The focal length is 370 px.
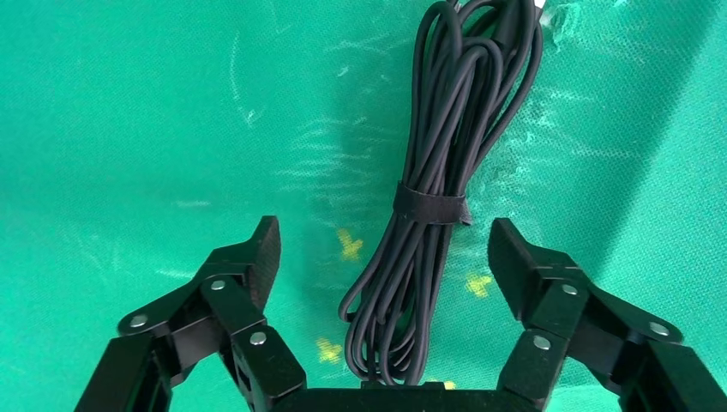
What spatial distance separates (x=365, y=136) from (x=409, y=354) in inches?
4.11

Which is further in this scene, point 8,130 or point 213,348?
point 8,130

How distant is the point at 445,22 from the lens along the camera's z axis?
0.446 feet

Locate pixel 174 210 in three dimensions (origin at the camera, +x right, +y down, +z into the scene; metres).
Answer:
(-0.102, 0.000, 0.199)

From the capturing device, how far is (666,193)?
15.3 centimetres

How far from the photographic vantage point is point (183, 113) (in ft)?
0.605

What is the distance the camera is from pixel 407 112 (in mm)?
165

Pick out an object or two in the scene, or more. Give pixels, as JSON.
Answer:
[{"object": "data cable", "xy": [446, 189]}]

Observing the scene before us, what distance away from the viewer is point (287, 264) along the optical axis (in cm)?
19.5

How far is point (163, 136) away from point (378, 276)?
0.427ft

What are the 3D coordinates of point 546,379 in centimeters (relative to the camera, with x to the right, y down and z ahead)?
(3.8, 3.5, 7.7)

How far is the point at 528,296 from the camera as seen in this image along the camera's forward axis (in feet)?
0.410

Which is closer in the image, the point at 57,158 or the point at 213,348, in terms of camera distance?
the point at 213,348

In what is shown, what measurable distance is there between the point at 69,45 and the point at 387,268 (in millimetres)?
193

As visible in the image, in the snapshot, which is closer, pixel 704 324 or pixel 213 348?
pixel 213 348

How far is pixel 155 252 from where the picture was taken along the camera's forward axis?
20.8 cm

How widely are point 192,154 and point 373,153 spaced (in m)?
0.093

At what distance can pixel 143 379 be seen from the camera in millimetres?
81
